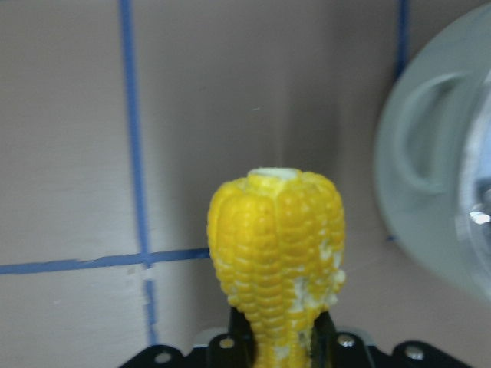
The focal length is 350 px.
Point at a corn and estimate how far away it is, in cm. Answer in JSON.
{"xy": [275, 230], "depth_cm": 12.7}
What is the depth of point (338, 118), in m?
0.340
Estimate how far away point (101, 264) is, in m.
0.345
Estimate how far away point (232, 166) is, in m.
0.337
